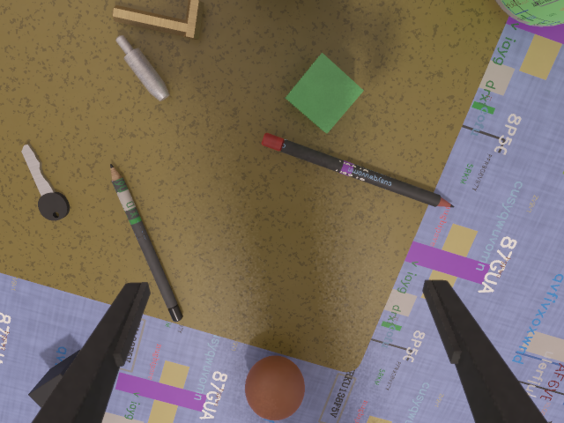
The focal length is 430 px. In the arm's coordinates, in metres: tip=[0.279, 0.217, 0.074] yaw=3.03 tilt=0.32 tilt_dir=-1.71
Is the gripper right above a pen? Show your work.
Pen: at (353, 171)
Spot straight below the gripper: (283, 204)
Error right in the image ≈ 0.043 m
Error up in the image ≈ 0.022 m
Image right, in the arm's axes = (cos(yaw), sin(yaw)) = (cos(3.03), sin(3.03)) = (-0.994, 0.111)
Image up, in the arm's axes = (-sin(yaw), cos(yaw)) = (-0.111, -0.994)
Move = error right × image right + error up × image up = 0.043 × (-0.994, 0.111) + 0.022 × (-0.111, -0.994) = (-0.045, -0.017) m
New position = tip + move = (0.279, 0.217) + (-0.045, -0.017) = (0.234, 0.200) m
Length of the move = √((-0.045)² + (-0.017)²) = 0.048 m
Lined up (within 0.02 m)? 0.048 ≥ 0.02, so no
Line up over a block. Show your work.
Block: at (324, 93)
Spot straight below the gripper: (283, 204)
Error right in the image ≈ 0.023 m
Error up in the image ≈ 0.068 m
Image right, in the arm's axes = (cos(yaw), sin(yaw)) = (cos(3.03), sin(3.03)) = (-0.994, 0.111)
Image up, in the arm's axes = (-sin(yaw), cos(yaw)) = (-0.111, -0.994)
Move = error right × image right + error up × image up = 0.023 × (-0.994, 0.111) + 0.068 × (-0.111, -0.994) = (-0.030, -0.065) m
New position = tip + move = (0.279, 0.217) + (-0.030, -0.065) = (0.249, 0.152) m
Length of the move = √((-0.030)² + (-0.065)²) = 0.072 m
Lined up before the move (within 0.02 m)? 0.072 ≥ 0.02, so no
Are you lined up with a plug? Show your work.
Plug: at (143, 70)
Spot straight below the gripper: (283, 204)
Error right in the image ≈ -0.079 m
Error up in the image ≈ 0.082 m
Image right, in the arm's axes = (cos(yaw), sin(yaw)) = (cos(3.03), sin(3.03)) = (-0.994, 0.111)
Image up, in the arm's axes = (-sin(yaw), cos(yaw)) = (-0.111, -0.994)
Move = error right × image right + error up × image up = -0.079 × (-0.994, 0.111) + 0.082 × (-0.111, -0.994) = (0.069, -0.090) m
New position = tip + move = (0.279, 0.217) + (0.069, -0.090) = (0.348, 0.127) m
Length of the move = √(0.069² + (-0.090)²) = 0.113 m
Lined up (within 0.02 m)? 0.113 ≥ 0.02, so no
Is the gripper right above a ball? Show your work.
Ball: at (274, 388)
Spot straight below the gripper: (283, 204)
Error right in the image ≈ -0.007 m
Error up in the image ≈ -0.108 m
Image right, in the arm's axes = (cos(yaw), sin(yaw)) = (cos(3.03), sin(3.03)) = (-0.994, 0.111)
Image up, in the arm's axes = (-sin(yaw), cos(yaw)) = (-0.111, -0.994)
Move = error right × image right + error up × image up = -0.007 × (-0.994, 0.111) + (-0.108) × (-0.111, -0.994) = (0.019, 0.107) m
New position = tip + move = (0.279, 0.217) + (0.019, 0.107) = (0.298, 0.324) m
Length of the move = √(0.019² + 0.107²) = 0.109 m
Lined up (within 0.02 m)? 0.109 ≥ 0.02, so no
